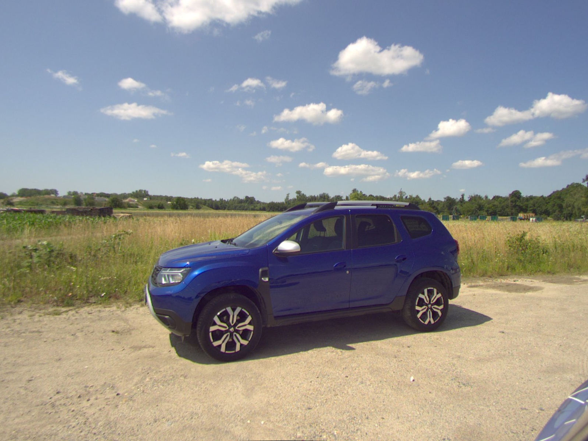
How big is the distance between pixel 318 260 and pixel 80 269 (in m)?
5.35

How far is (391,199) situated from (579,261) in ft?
31.9

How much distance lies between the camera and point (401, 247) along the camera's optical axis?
4725mm

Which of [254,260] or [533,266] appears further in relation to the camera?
[533,266]

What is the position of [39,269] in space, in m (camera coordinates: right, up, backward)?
(-4.47, -0.82, -6.33)

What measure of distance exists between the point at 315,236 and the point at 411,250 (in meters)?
1.59

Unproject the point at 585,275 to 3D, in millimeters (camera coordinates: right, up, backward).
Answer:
(7778, -1414, -9926)

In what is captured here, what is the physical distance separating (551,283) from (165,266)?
345 inches

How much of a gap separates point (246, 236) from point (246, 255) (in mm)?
789

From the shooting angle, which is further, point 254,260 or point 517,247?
point 517,247

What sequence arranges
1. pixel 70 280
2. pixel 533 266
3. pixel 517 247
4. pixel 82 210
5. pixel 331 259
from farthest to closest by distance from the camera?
pixel 82 210, pixel 517 247, pixel 533 266, pixel 70 280, pixel 331 259

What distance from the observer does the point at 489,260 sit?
10.5m

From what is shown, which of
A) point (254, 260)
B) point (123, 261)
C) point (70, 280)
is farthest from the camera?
point (123, 261)

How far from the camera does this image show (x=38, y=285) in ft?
20.0

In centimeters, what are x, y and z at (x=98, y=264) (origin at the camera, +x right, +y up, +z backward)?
(-384, -83, -710)

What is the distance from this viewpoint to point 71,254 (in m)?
8.03

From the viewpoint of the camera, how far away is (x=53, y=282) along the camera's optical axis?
6.66 metres

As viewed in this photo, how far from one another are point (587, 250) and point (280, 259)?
12.9 meters

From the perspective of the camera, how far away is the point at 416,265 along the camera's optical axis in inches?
186

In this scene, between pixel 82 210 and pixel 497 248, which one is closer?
pixel 497 248

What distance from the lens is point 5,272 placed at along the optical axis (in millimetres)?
6291

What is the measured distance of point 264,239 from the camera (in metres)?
4.32

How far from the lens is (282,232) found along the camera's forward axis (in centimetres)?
422
